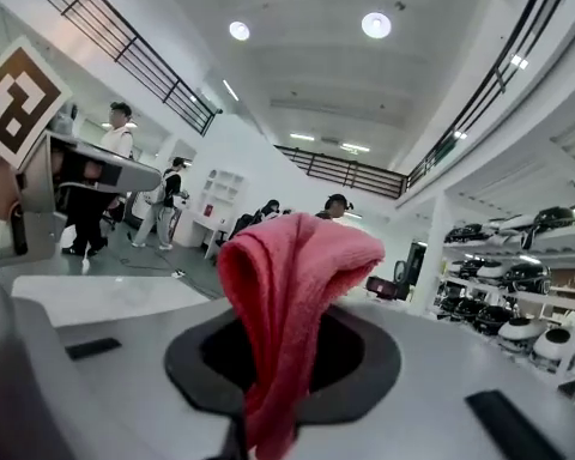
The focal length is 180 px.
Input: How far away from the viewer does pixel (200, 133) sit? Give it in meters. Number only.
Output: 4.154
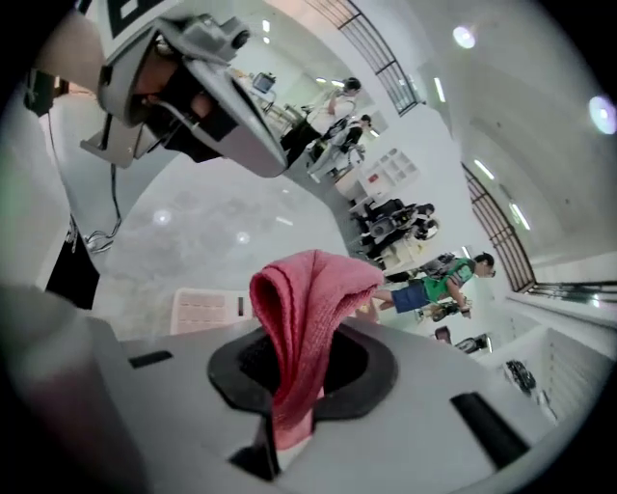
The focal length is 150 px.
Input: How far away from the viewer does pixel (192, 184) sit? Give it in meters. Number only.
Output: 0.256
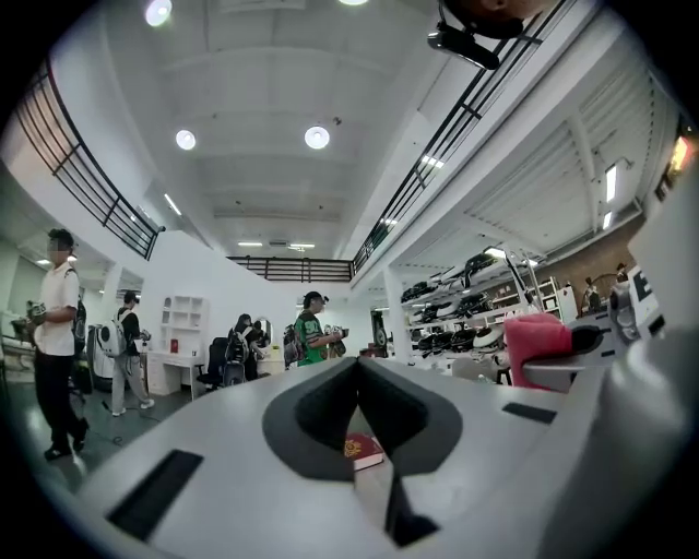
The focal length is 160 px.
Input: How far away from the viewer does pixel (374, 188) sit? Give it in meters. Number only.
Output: 4.037
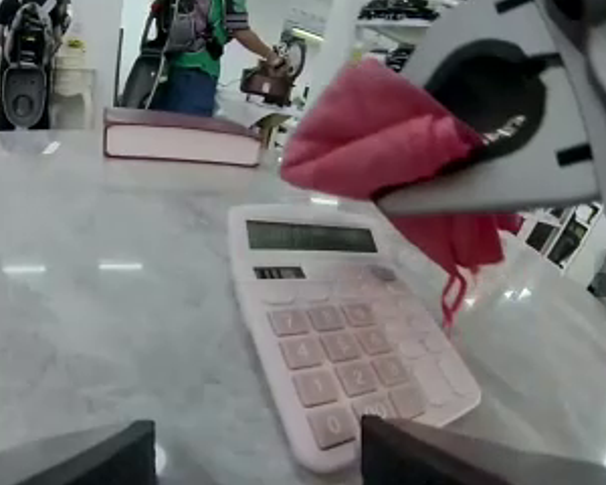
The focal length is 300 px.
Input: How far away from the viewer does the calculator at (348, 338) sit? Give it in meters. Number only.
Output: 0.145
